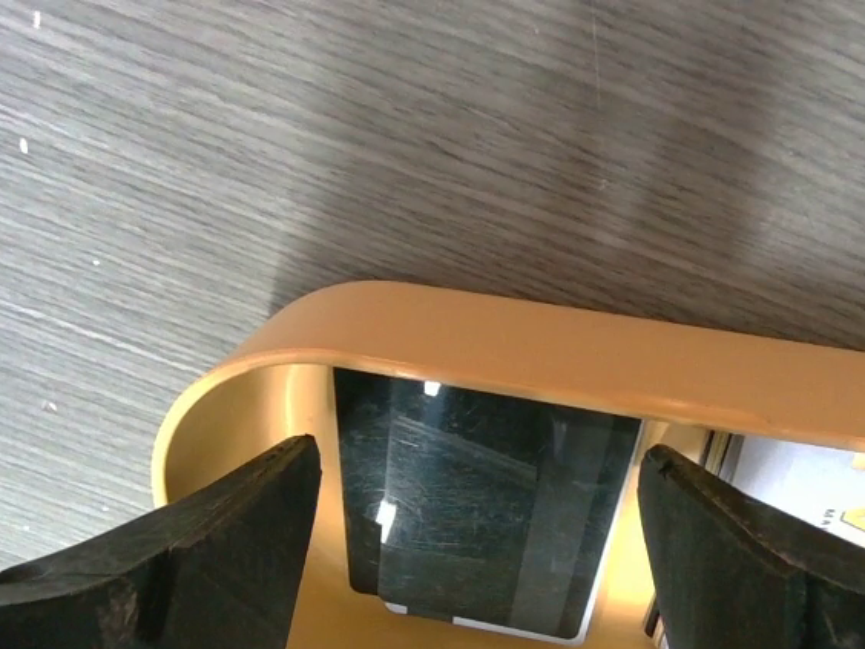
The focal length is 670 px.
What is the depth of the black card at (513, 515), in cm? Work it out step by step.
Real size ~ 6.6 cm
Endpoints: (342, 485), (609, 533)
Apparent size = sqrt((609 - 342)**2 + (533 - 485)**2) = 271 px
Distance from the camera = focal length * real size / apparent size = 670 * 6.6 / 271 = 16.3 cm
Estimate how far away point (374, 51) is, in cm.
12.4
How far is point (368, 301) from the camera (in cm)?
12.6
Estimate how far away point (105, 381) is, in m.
0.172
